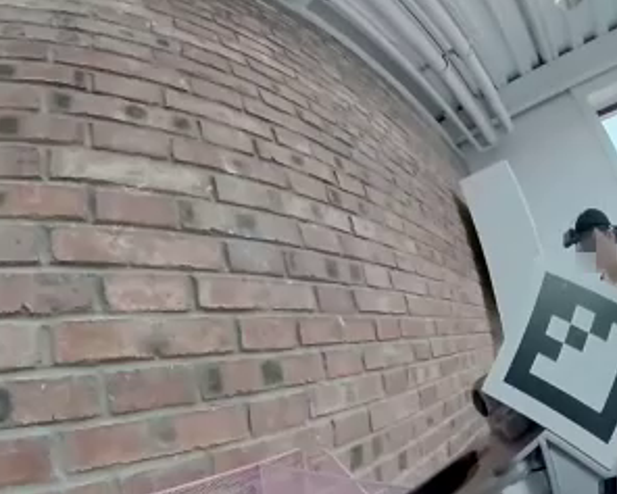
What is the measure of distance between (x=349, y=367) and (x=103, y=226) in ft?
1.558

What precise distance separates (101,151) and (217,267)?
0.754ft

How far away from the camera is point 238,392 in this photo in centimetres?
37.7

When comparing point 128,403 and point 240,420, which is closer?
point 128,403

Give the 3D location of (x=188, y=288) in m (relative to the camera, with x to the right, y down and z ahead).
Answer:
(-0.151, 0.049, 0.389)

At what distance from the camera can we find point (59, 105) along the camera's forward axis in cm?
36.5

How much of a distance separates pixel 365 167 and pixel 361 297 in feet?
1.439

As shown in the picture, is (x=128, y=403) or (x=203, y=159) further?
(x=203, y=159)

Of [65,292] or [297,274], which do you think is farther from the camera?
[297,274]

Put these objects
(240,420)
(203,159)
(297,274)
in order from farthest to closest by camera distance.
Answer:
(297,274) → (203,159) → (240,420)

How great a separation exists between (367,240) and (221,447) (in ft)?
1.949

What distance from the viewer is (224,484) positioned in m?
0.301

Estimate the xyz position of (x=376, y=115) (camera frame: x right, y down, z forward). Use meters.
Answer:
(0.271, -0.501, 1.315)

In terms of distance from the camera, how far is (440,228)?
1.351 m

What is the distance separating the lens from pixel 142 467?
0.243 meters

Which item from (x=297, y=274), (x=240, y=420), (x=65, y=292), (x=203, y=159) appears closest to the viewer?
(x=65, y=292)

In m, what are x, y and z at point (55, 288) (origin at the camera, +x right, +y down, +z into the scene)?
(-0.258, 0.027, 0.260)

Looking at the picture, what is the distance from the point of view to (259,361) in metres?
0.424

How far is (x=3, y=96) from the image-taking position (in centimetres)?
30.8

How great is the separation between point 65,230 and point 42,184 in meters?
0.070

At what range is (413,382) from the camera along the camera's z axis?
0.757 metres

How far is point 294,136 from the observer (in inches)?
29.89

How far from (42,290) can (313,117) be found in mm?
783
